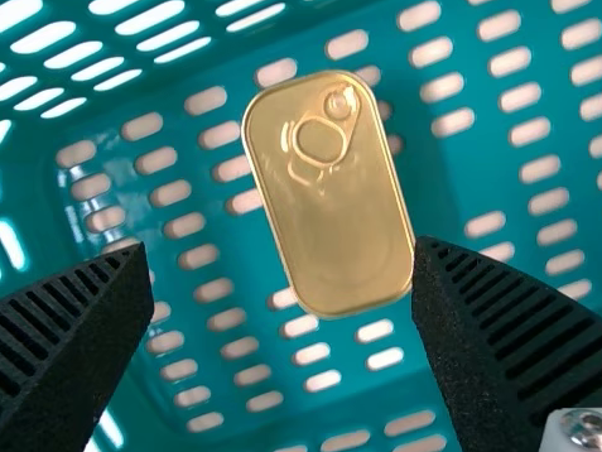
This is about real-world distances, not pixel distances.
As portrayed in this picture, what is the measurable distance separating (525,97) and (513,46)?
26 millimetres

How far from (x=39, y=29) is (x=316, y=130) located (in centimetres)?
10.1

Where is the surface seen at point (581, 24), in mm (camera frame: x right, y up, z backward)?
(135, 97, -235)

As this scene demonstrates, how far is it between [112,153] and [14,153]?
4.4cm

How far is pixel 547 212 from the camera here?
9.91 inches

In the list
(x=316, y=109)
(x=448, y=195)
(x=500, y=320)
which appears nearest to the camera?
(x=500, y=320)

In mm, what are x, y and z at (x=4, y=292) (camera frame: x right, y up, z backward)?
(-132, -30, -221)

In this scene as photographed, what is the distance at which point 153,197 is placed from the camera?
0.841 feet

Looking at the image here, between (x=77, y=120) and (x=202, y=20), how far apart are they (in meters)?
0.10

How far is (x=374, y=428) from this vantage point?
0.24m

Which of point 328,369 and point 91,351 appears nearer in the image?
point 91,351

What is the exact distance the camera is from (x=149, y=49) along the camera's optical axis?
0.656ft

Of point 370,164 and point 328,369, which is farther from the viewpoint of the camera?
point 328,369

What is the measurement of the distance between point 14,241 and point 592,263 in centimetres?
29.1

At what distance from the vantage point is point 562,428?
0.07m

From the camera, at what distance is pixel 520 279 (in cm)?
10.6

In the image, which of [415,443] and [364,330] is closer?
[415,443]

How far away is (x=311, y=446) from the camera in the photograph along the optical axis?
0.25 m

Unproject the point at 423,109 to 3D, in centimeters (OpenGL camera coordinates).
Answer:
(6.1, 5.8, -24.4)

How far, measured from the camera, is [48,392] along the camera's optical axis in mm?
88

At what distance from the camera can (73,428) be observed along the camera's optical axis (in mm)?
98

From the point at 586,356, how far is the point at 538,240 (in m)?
0.19

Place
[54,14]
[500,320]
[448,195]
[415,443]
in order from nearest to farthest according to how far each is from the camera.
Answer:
[500,320] → [54,14] → [415,443] → [448,195]
